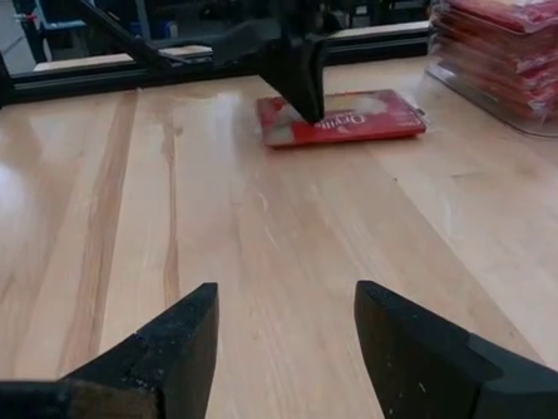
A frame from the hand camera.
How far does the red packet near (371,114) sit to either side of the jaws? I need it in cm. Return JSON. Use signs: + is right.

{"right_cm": 11.6}

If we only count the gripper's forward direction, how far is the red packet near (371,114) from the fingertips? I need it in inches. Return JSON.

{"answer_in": 13.3}

